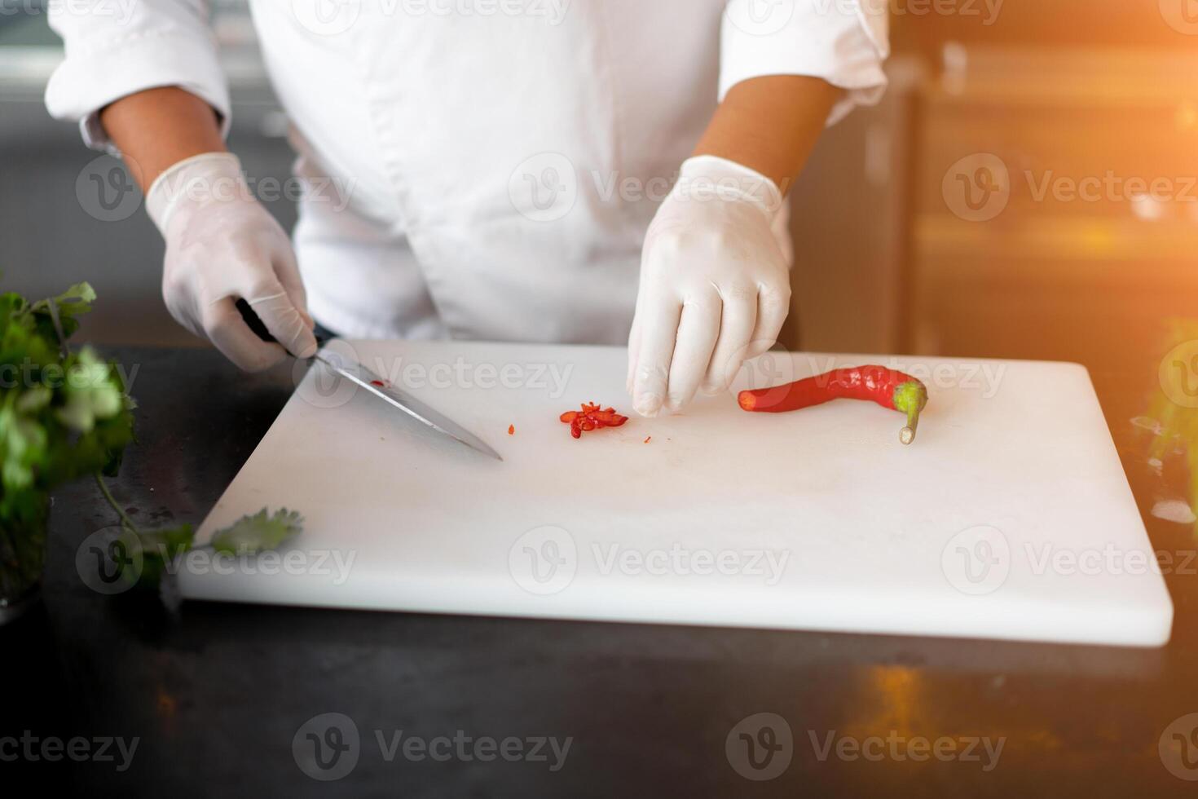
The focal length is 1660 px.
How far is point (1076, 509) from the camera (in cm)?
93.7
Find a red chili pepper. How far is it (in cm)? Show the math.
Pixel: (845, 388)
Edges: (737, 395), (927, 393)
Apparent size = √((927 − 737)² + (395 − 393)²) = 190 px
True size ≈ 11.6 cm
Distance = focal length × true size ÷ apparent size = 1660 × 11.6 ÷ 190 = 101.3 cm
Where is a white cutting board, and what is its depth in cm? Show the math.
Pixel: (705, 500)
Edges: (230, 485), (1143, 528)
Apparent size = √((1143 − 230)² + (528 − 485)²) = 914 px
True size ≈ 51.5 cm
Distance = focal length × true size ÷ apparent size = 1660 × 51.5 ÷ 914 = 93.5 cm
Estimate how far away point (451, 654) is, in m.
0.853
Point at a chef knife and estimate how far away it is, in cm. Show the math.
Pixel: (381, 388)
Edges: (237, 309), (501, 457)
Apparent size = √((501 − 237)² + (457 − 309)²) = 303 px
True size ≈ 18.3 cm
Distance = focal length × true size ÷ apparent size = 1660 × 18.3 ÷ 303 = 100.3 cm
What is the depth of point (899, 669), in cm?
84.5
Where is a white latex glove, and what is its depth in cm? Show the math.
Pixel: (707, 285)
Edges: (671, 410), (741, 165)
Apparent size = √((741 − 671)² + (410 − 165)²) = 255 px
True size ≈ 15.5 cm
Distance = focal length × true size ÷ apparent size = 1660 × 15.5 ÷ 255 = 100.9 cm
